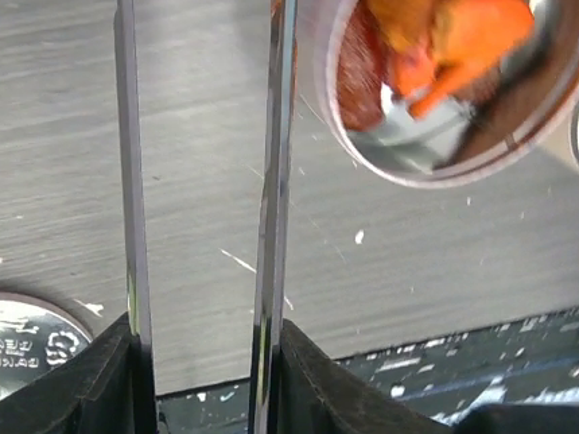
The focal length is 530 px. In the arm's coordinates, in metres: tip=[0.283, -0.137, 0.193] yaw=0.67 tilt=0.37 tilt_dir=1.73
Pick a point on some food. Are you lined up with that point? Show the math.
Food: at (446, 15)
Where the gripper would land: (151, 126)
Gap right in the image: about 0.139 m
Gap up in the image: about 0.062 m
Image right, in the arm's axes = (cos(yaw), sin(yaw)) = (cos(0.67), sin(0.67)) = (0.784, 0.621)
Image up, in the arm's axes = (-sin(yaw), cos(yaw)) = (-0.621, 0.784)
Move = gap right * image right + gap up * image up = 0.139 * (0.784, 0.621) + 0.062 * (-0.621, 0.784) = (0.070, 0.135) m
New position = tip + move = (0.283, -0.137) + (0.070, 0.135) = (0.353, -0.002) m
Distance to move = sqrt(0.070^2 + 0.135^2) = 0.152 m
Lined up (within 0.02 m)? 0.152 >= 0.02, so no
